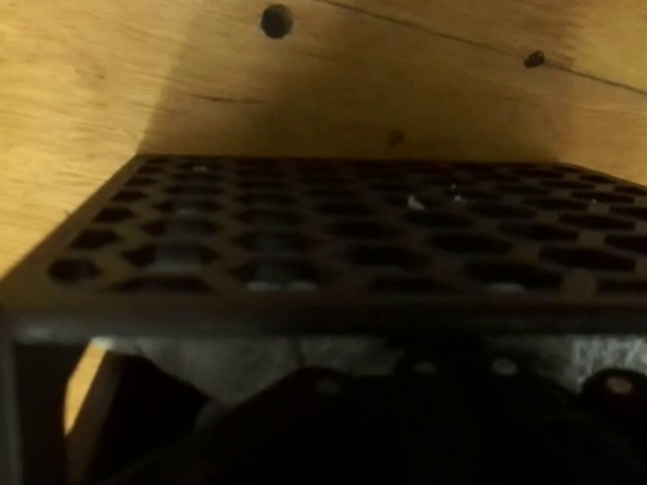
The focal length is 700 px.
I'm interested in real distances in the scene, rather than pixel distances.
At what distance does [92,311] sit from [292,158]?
5.31 inches

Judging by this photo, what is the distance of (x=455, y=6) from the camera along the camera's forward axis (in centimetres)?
20.5

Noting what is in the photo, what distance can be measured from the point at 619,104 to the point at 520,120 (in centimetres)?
3.2

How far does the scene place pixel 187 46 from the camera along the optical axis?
0.199m

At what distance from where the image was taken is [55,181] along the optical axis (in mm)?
204

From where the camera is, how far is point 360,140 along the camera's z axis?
212mm

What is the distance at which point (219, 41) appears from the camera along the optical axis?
19.9cm

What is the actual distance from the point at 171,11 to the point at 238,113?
3.4 centimetres

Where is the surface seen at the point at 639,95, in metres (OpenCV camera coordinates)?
(0.097, -0.046, 0.219)

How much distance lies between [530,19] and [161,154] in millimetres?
116

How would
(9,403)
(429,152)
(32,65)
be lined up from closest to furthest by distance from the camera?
(9,403), (32,65), (429,152)

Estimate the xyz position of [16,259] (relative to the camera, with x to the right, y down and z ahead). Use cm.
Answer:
(-9.3, 0.5, 20.9)

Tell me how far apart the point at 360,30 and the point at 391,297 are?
5.36 inches

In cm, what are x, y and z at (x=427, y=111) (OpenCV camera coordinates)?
(3.1, -4.0, 21.2)

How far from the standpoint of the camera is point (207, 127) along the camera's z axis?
205mm

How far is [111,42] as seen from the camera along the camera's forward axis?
0.196 m

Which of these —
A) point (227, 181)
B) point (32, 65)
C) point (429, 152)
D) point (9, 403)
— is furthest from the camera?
point (429, 152)

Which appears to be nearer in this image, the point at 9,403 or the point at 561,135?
the point at 9,403

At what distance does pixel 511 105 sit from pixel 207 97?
92 mm

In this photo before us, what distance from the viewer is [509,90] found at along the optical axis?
21.3 centimetres

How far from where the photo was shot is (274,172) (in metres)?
0.182

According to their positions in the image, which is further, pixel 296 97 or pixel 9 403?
pixel 296 97

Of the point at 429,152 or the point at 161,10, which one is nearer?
the point at 161,10
